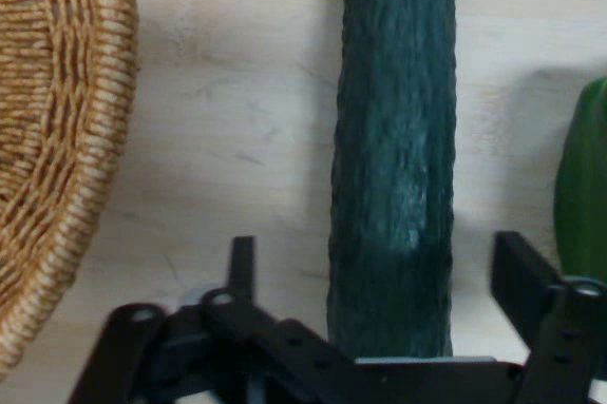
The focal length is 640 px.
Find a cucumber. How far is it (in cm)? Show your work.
Pixel: (394, 134)
Edge pixels: (335, 144), (454, 146)
Apparent size = √((454 - 335)² + (146 - 144)²) = 119 px
Actual size ≈ 3.7 cm
Distance from the camera = focal length · actual size / apparent size = 640 · 3.7 / 119 = 19.9 cm
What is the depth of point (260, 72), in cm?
23.0
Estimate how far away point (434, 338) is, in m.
0.192
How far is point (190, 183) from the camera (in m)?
0.233
